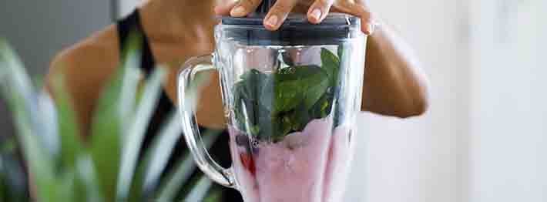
How long would the blender jar handle at <192, 122> be if I held it up to a ruler?
A: 0.181m B: 0.121m
B
Let me know the length of the black blender lid at <296, 21>.
A: 0.129m B: 0.259m
A
